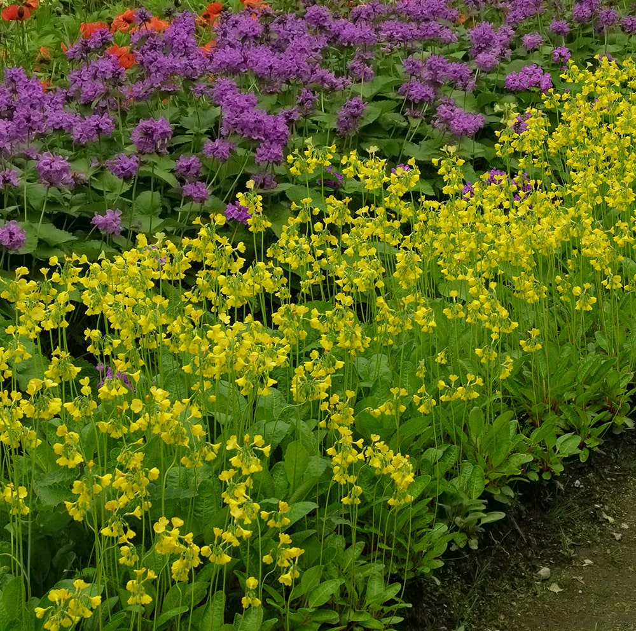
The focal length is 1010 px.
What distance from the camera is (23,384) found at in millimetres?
3625

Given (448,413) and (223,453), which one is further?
(448,413)

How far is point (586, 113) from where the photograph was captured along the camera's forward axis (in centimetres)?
471

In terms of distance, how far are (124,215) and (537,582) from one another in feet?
8.06

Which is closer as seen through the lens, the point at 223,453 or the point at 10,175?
the point at 223,453

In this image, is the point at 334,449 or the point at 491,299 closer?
the point at 334,449

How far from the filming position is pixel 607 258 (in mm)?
3674

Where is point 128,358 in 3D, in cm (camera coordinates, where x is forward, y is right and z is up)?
(298, -56, -13)

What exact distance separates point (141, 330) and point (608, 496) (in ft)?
6.13

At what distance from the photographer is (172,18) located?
636cm

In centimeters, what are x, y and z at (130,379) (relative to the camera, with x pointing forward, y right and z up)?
(336, -62, -21)

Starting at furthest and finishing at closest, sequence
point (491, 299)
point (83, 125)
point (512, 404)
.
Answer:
point (83, 125) > point (512, 404) > point (491, 299)

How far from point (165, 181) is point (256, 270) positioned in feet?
5.96

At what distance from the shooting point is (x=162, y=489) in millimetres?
2434

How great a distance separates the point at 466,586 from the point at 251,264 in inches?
80.9

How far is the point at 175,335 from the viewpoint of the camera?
2.69m

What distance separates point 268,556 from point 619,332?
2.12 meters

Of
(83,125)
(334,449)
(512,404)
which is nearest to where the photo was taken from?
(334,449)

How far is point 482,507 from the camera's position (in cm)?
310

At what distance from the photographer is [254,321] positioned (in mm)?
2727

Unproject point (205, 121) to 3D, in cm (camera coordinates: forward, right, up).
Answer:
(512, -57, 98)

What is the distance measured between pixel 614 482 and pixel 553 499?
0.31 metres

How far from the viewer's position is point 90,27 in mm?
5711
